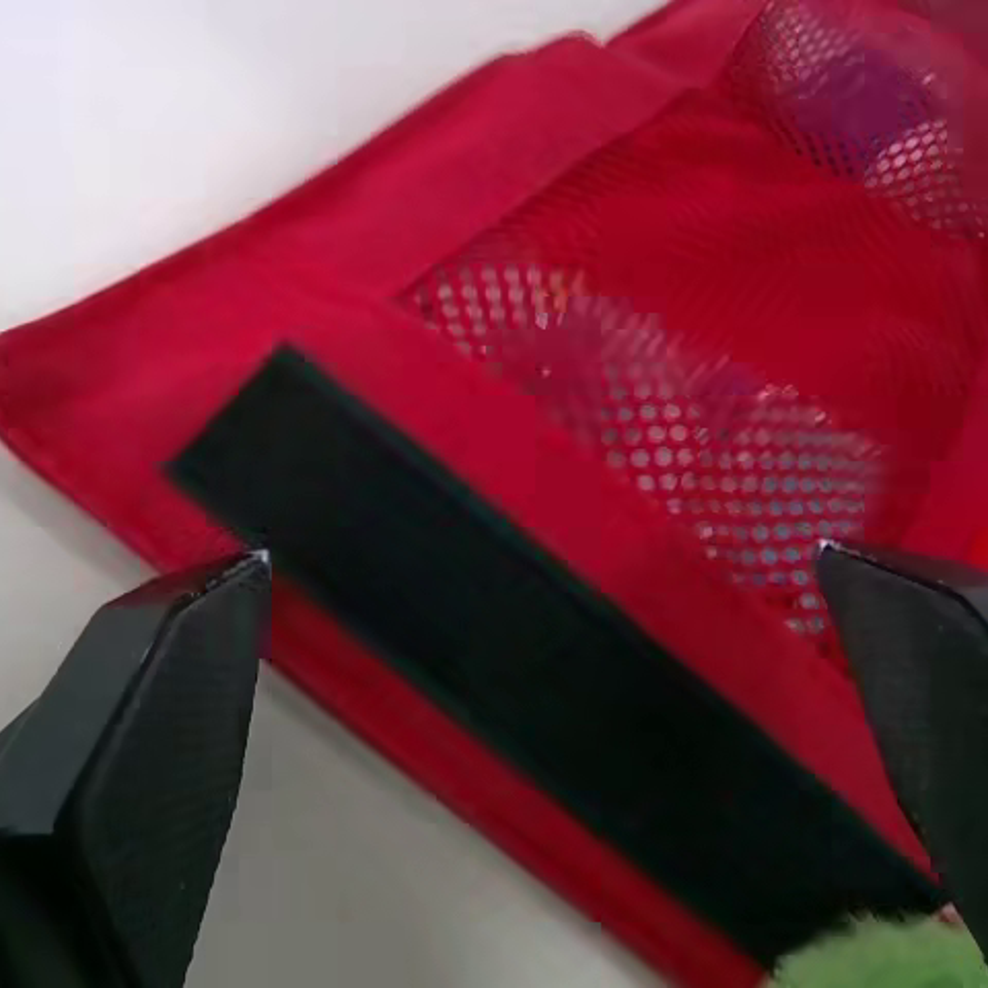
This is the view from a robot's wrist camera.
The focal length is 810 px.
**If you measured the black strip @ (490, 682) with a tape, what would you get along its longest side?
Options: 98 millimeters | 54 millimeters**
98 millimeters

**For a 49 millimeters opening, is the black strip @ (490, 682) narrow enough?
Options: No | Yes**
Yes

